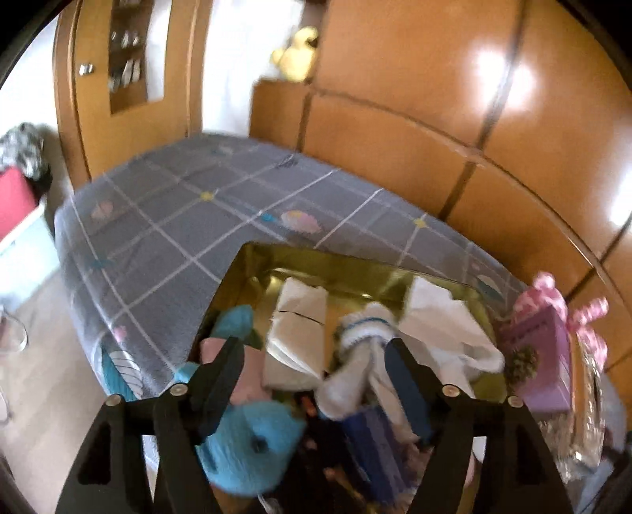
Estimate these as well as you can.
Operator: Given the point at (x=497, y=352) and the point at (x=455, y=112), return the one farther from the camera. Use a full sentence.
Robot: Comparing the point at (x=455, y=112) and the point at (x=497, y=352), the more distant object is the point at (x=455, y=112).
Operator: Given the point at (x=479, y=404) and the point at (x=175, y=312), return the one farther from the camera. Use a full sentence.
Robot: Comparing the point at (x=175, y=312) and the point at (x=479, y=404), the more distant object is the point at (x=175, y=312).
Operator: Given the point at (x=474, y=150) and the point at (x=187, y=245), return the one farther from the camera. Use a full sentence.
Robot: Comparing the point at (x=187, y=245) and the point at (x=474, y=150), the more distant object is the point at (x=474, y=150).
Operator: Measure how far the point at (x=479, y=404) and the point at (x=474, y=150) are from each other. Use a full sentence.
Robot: The straight-line distance between the point at (x=479, y=404) and the point at (x=474, y=150) is 455 millimetres.
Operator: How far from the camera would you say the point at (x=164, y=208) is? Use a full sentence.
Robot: Measured from the camera, the point at (x=164, y=208) is 328 millimetres away.
